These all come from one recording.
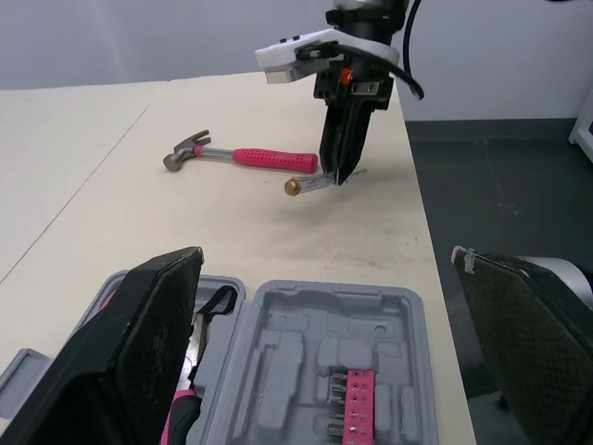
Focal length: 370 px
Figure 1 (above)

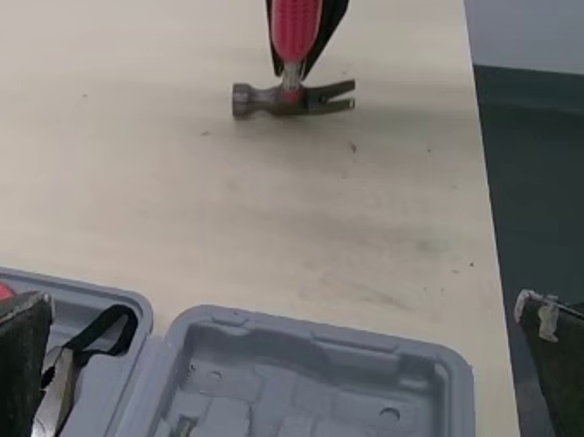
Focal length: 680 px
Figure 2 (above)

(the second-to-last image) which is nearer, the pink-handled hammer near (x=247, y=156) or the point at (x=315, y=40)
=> The point at (x=315, y=40).
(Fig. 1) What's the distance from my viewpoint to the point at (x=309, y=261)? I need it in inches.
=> 12.2 in.
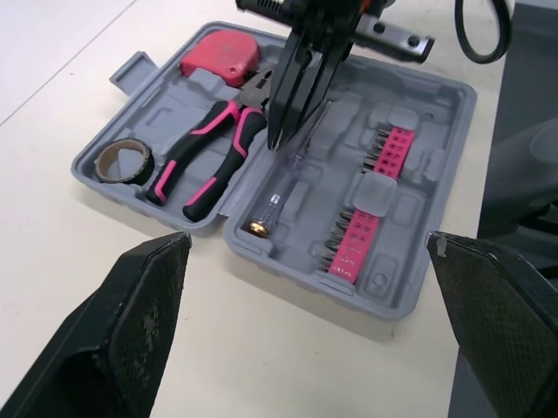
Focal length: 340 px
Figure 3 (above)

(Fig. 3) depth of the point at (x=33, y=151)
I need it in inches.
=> 10.6 in.
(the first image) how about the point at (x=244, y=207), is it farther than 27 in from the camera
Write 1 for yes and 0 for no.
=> 0
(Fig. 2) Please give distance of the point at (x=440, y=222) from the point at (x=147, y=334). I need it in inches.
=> 6.4 in.
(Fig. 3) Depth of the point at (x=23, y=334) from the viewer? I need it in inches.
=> 7.9 in.
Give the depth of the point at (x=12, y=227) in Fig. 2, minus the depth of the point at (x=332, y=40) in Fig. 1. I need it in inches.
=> 3.1 in.
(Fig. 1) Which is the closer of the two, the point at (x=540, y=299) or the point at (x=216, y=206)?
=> The point at (x=540, y=299).
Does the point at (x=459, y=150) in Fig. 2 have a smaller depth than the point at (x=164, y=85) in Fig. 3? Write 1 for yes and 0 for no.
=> 0
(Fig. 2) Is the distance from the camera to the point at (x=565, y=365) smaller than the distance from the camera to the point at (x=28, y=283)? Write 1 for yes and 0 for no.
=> 1
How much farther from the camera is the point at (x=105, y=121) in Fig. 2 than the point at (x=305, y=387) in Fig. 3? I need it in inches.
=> 8.9 in.
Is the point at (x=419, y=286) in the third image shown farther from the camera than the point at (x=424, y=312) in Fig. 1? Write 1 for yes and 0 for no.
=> 0
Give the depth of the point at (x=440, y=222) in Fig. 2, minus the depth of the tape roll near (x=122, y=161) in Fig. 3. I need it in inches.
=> 4.0 in.
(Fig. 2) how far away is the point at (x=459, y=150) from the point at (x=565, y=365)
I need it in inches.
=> 12.5 in.
